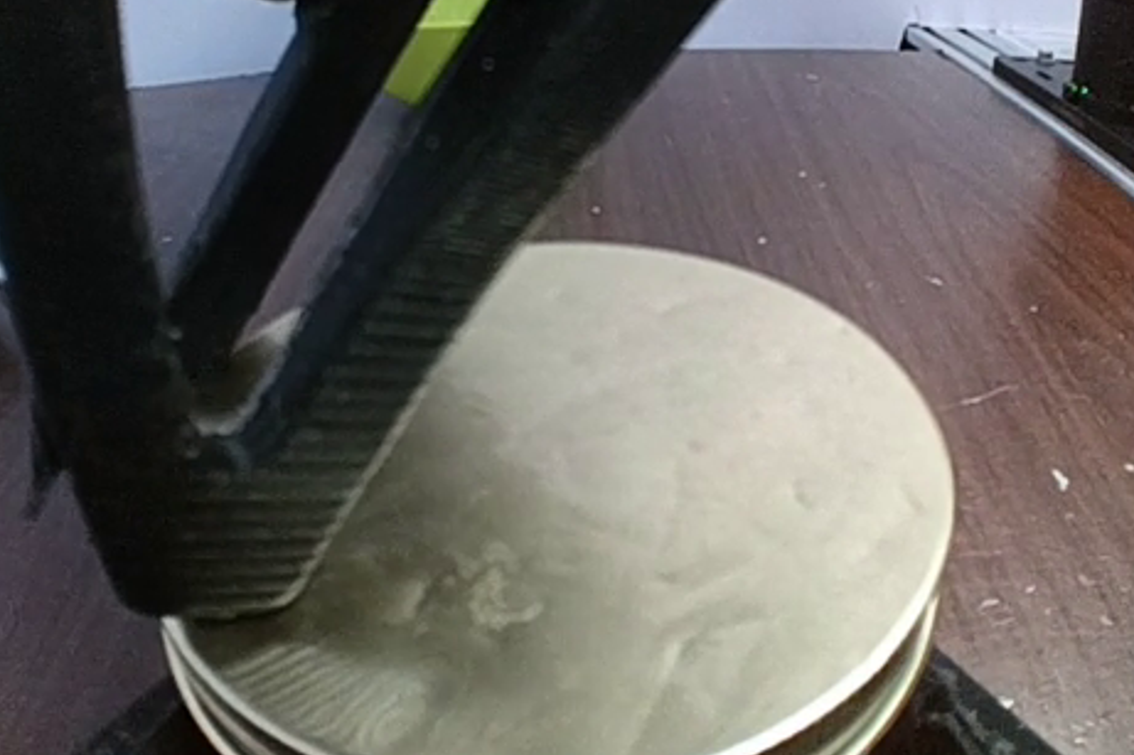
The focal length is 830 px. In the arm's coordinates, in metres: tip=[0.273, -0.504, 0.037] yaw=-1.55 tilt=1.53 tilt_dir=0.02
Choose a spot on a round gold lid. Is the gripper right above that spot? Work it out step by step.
Round gold lid: at (648, 534)
Going straight down, the gripper lands at: (565, 694)
Offset right in the picture ~ 0.010 m
Offset up in the picture ~ -0.009 m, ignoring height (the point only appears above the landing spot because of the viewpoint)
Picture right, in the arm's axes = (cos(yaw), sin(yaw)) = (cos(-1.55), sin(-1.55)) = (0.021, -1.000)
Picture up, in the arm's axes = (-sin(yaw), cos(yaw)) = (1.000, 0.021)
Move = offset right * picture right + offset up * picture up = 0.010 * (0.021, -1.000) + (-0.009) * (1.000, 0.021) = (-0.009, -0.010) m
Target = tip + move = (0.273, -0.504) + (-0.009, -0.010) = (0.264, -0.514) m
Distance to move = sqrt((-0.009)**2 + (-0.010)**2) = 0.013 m
Lined up (within 0.02 m)? 0.013 < 0.02, so yes
